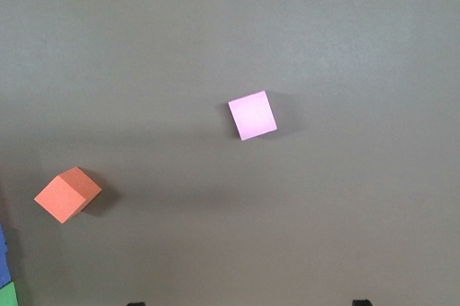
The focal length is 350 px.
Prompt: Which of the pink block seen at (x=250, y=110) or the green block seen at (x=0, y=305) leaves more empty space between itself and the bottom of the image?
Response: The pink block

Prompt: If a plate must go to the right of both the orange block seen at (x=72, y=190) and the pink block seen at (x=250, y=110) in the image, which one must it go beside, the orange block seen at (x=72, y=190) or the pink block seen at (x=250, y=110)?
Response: The pink block

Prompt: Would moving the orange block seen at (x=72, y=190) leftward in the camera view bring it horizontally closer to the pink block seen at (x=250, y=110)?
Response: No

